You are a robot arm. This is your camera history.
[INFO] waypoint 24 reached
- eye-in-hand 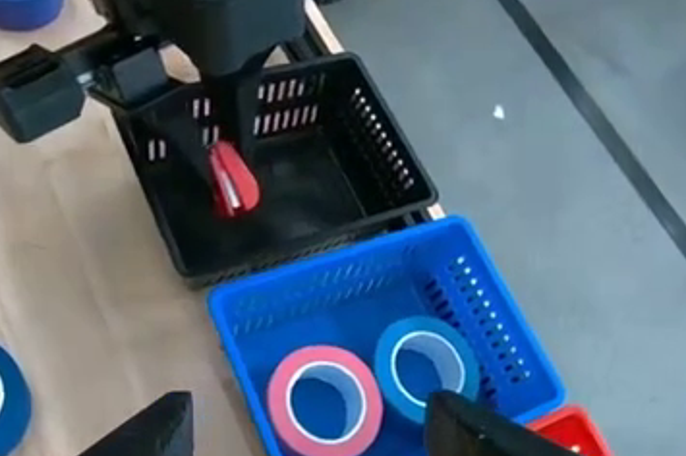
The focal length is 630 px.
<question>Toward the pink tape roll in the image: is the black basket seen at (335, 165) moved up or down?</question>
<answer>down</answer>
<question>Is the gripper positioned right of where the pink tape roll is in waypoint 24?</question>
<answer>No.</answer>
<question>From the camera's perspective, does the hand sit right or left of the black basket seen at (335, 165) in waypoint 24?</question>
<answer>left</answer>
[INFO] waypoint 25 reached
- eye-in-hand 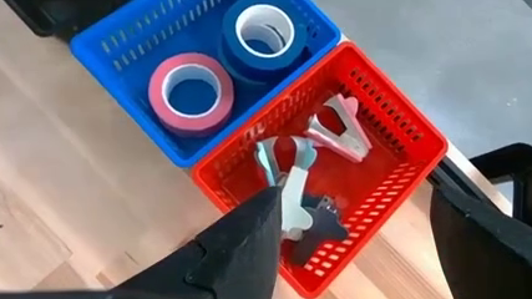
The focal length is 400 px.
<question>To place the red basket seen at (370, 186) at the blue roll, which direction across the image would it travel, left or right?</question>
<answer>left</answer>
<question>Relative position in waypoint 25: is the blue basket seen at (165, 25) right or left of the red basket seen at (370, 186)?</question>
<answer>left</answer>
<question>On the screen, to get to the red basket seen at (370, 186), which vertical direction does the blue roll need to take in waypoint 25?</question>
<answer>down</answer>
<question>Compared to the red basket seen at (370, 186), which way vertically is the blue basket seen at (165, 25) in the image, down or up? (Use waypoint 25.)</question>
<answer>up</answer>
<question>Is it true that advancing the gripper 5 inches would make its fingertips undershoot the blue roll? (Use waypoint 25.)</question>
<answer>Yes.</answer>
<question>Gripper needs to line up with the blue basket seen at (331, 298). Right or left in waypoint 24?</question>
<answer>right</answer>
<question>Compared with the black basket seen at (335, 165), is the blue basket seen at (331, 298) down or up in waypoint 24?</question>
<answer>down</answer>
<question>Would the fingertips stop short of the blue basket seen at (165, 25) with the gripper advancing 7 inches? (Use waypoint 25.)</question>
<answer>Yes.</answer>
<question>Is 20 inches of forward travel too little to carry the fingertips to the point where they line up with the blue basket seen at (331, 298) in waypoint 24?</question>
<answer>No.</answer>
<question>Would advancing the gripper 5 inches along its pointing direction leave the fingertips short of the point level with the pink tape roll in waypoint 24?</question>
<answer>Yes.</answer>
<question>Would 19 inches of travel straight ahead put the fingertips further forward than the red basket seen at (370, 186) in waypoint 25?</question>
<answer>Yes.</answer>
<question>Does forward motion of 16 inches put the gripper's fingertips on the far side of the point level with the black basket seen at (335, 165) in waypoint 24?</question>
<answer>Yes.</answer>
